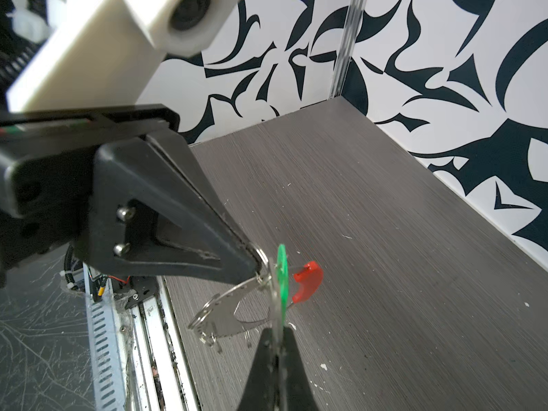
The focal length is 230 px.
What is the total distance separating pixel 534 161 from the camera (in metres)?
0.472

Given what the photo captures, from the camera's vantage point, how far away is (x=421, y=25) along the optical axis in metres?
0.570

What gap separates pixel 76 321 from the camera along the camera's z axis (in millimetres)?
396

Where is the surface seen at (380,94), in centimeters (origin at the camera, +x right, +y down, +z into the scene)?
(33.7, -33.1, 73.2)

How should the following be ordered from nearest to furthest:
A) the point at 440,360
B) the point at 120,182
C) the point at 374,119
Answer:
the point at 120,182
the point at 440,360
the point at 374,119

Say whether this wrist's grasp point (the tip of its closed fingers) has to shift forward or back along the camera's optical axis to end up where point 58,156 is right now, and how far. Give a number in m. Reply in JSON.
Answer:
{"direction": "back", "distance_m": 0.017}

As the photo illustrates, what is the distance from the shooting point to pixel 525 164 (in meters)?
0.486

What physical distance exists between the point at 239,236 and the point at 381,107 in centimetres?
78.8

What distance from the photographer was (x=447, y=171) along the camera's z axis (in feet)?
2.053

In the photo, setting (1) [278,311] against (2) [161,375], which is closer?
(1) [278,311]

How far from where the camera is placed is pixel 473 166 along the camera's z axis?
1.869 feet

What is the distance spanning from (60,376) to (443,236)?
2.491 feet

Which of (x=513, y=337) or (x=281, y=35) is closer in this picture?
(x=513, y=337)

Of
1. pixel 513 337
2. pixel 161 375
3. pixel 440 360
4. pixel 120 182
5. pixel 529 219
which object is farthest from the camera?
pixel 529 219

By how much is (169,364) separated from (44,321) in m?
0.232

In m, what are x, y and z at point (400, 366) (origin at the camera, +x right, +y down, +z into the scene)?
(0.212, 0.252, 0.378)

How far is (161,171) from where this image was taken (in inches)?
3.99

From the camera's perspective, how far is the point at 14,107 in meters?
0.085

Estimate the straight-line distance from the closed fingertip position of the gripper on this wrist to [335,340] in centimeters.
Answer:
36.2

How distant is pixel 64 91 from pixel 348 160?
25.08 inches

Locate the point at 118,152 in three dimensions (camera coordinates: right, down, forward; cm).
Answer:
(-6.1, -1.9, 9.0)

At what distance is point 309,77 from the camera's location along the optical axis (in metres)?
0.790

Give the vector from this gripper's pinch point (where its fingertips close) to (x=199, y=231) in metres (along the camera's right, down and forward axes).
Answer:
(-0.034, -0.040, 0.012)

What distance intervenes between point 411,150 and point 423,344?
1.686 ft

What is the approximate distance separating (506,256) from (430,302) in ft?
0.768

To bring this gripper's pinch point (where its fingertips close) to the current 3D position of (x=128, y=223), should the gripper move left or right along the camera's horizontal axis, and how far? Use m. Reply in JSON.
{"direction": "left", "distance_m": 0.066}
